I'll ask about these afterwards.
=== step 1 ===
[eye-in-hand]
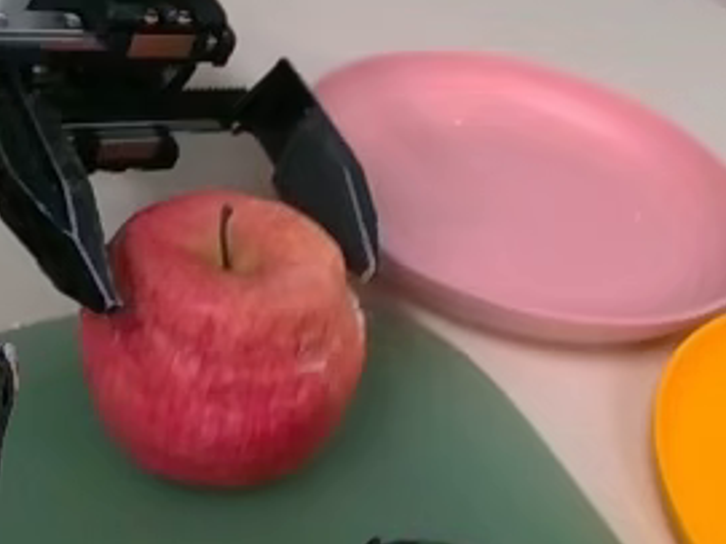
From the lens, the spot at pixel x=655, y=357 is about 390 millimetres away.
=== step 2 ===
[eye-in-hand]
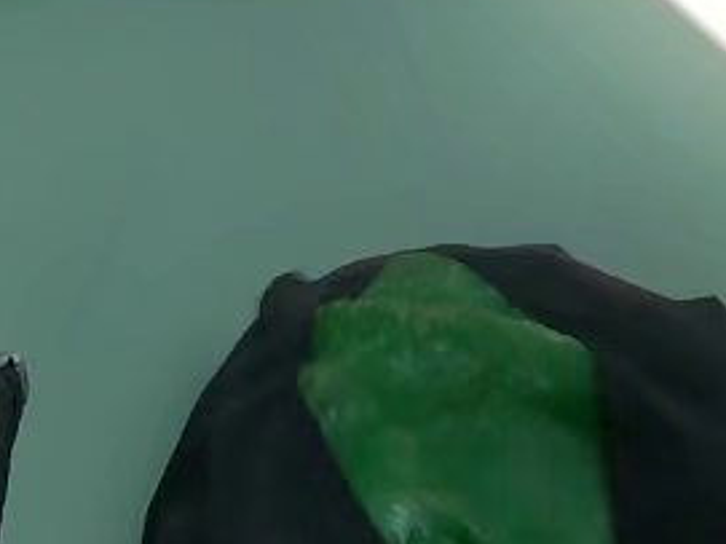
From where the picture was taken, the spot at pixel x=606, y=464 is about 80 millimetres away.
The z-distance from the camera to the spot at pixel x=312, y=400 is 89 millimetres.
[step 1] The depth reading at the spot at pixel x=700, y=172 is 479 millimetres.
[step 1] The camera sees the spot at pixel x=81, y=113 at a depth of 292 millimetres.
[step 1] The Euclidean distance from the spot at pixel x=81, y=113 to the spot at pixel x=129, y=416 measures 88 millimetres.
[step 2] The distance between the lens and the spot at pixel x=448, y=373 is 85 millimetres.
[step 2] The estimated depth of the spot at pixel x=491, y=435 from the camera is 82 millimetres.
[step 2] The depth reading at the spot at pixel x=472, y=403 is 83 millimetres.
